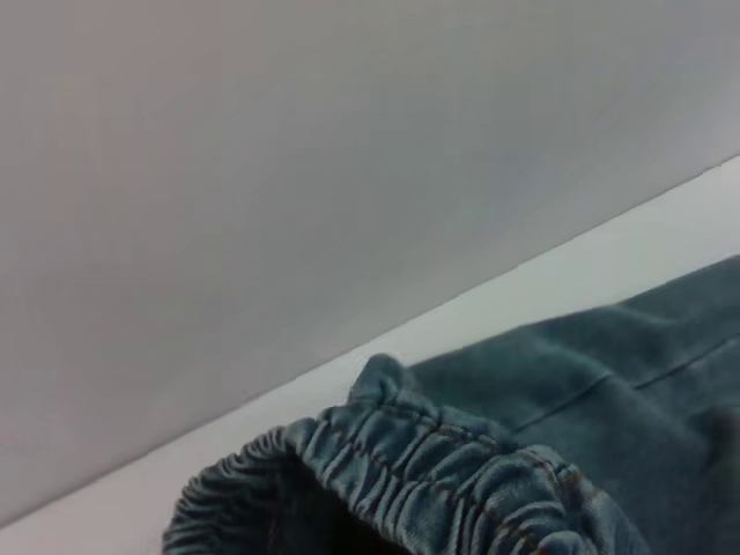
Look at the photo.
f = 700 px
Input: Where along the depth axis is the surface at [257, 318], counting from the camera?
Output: Around 33.2 centimetres
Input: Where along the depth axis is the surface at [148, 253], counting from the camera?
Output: Around 27.8 centimetres
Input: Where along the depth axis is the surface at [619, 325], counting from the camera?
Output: Around 38.3 centimetres
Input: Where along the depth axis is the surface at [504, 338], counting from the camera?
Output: Around 37.6 centimetres
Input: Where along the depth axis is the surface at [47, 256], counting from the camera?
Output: Around 25.5 centimetres
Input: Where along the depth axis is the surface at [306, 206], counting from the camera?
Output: Around 31.0 centimetres
